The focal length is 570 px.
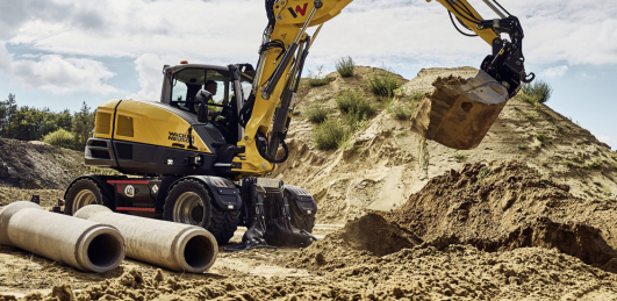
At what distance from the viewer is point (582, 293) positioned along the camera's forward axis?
5.39m

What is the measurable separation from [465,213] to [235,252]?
11.9ft

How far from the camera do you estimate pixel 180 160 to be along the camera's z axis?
9.57m

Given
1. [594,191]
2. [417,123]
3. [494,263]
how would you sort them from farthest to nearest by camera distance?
[594,191]
[417,123]
[494,263]

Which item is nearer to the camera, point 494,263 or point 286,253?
point 494,263

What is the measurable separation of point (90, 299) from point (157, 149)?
5320 millimetres

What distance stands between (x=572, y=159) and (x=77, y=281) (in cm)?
1325

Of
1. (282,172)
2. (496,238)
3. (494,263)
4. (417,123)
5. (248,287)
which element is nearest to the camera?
(248,287)

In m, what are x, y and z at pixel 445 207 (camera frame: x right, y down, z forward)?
(2.30, 0.95, 9.47)

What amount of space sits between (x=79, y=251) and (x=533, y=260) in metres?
4.91

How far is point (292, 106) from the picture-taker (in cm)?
983

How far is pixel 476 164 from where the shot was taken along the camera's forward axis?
10.5m

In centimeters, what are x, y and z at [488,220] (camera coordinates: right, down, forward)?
(272, 105, 853)

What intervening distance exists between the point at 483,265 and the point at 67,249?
14.9 ft

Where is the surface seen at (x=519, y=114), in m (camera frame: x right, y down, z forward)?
(6.43, -1.10, 17.02)

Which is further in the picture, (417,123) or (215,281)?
(417,123)

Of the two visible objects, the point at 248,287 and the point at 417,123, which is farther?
the point at 417,123

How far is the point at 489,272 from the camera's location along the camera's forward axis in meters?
5.76

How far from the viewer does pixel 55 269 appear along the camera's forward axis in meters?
6.48

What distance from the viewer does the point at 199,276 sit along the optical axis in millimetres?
6421

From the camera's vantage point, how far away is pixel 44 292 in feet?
17.5

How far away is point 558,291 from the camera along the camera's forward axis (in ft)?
17.8

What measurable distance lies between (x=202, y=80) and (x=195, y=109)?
0.54m
